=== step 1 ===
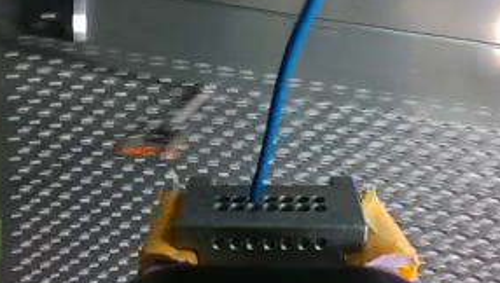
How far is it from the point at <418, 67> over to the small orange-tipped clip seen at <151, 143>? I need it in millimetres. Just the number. 240
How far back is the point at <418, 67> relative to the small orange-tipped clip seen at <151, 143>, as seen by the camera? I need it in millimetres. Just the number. 114
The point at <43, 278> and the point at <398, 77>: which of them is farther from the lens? point at <43, 278>
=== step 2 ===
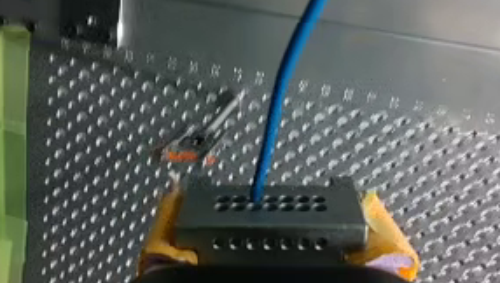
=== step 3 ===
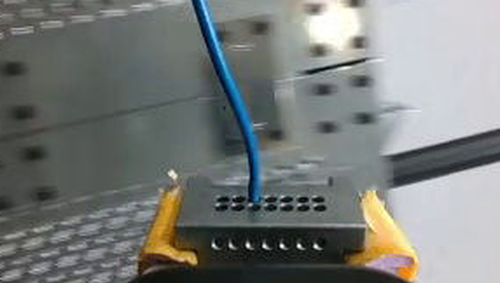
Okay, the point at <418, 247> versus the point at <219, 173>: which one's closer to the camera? point at <219, 173>
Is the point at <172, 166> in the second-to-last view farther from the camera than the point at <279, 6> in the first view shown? Yes
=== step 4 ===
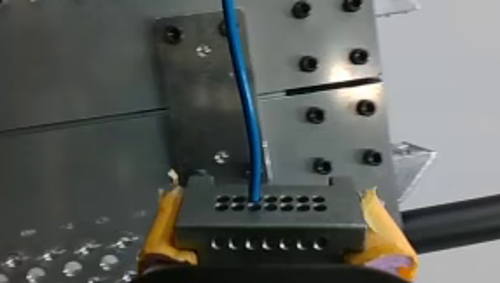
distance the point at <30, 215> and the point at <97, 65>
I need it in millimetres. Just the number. 90
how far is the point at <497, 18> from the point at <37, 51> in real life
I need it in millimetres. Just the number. 281
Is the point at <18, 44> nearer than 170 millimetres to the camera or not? No
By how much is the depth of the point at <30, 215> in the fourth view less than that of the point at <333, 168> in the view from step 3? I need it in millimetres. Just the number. 121
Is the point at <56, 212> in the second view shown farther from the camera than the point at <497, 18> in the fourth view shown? Yes
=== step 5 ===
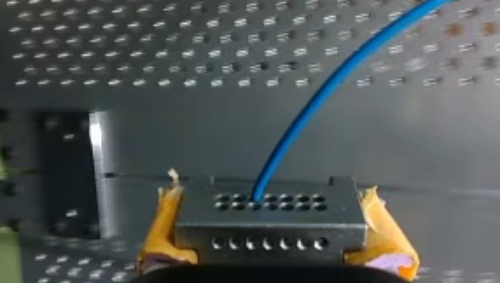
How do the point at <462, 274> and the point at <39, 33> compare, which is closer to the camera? point at <462, 274>
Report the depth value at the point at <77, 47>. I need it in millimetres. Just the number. 388
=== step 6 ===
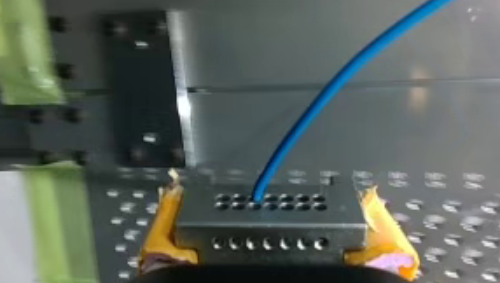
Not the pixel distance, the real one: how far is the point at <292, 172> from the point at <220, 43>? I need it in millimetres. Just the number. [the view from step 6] 90
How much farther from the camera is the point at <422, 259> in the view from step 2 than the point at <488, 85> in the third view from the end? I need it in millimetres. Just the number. 144
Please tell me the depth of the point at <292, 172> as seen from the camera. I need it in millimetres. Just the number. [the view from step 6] 322
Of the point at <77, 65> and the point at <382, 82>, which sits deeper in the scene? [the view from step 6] point at <77, 65>
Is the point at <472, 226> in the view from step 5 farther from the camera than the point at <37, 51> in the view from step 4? Yes
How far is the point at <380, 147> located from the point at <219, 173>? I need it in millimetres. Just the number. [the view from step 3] 129
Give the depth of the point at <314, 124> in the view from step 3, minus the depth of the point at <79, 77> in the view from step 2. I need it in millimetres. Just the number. -88
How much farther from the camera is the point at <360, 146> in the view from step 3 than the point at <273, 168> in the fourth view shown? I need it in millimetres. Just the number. 110
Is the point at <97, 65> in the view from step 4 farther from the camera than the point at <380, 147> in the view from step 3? No
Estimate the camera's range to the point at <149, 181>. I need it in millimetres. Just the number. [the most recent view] 355
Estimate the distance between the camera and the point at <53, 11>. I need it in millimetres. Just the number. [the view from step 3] 357
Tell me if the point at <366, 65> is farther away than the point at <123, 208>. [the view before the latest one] No
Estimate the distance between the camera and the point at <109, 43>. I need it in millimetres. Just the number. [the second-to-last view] 380
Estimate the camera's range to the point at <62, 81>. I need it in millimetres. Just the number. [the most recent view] 356
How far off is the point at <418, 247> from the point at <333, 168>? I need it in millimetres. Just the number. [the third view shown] 129
